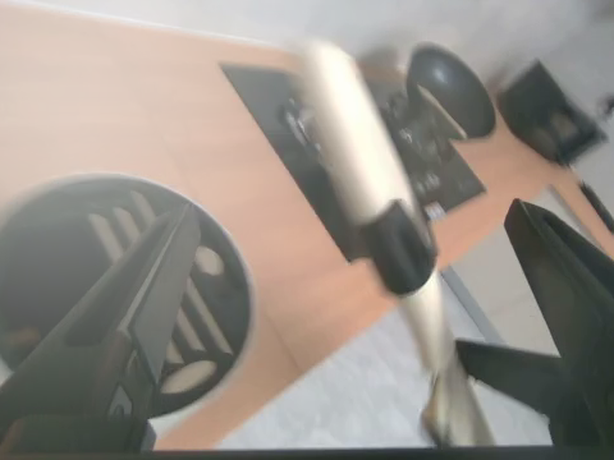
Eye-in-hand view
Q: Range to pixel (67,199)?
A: 207 mm.
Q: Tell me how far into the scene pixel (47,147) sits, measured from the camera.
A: 437 mm.
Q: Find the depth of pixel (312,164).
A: 730 mm.
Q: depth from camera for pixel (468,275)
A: 2011 mm.
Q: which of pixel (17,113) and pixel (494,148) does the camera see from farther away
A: Pixel (494,148).
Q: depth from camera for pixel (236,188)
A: 579 mm.
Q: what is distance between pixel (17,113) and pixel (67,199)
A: 311 mm.
